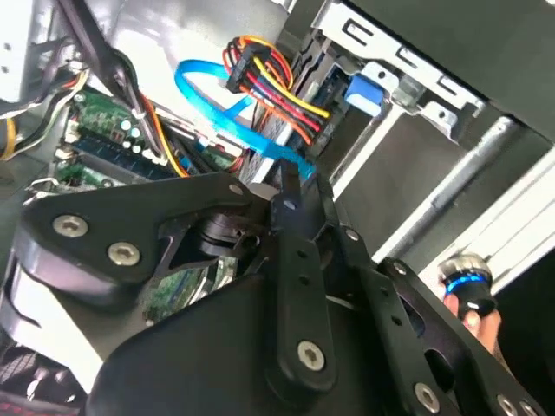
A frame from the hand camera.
[INFO] pixel column 35, row 280 camera depth: 0.064 metres.
[INFO] pixel column 53, row 23 distance from pixel column 150, row 193: 0.258 metres.
[INFO] 3D dist pixel column 544, row 81 to pixel column 33, row 362: 0.429 metres.
[INFO] farther one between pixel column 150, row 193 and pixel column 53, row 23: Pixel column 53, row 23.
[INFO] depth at pixel column 98, row 64: 0.186 metres.
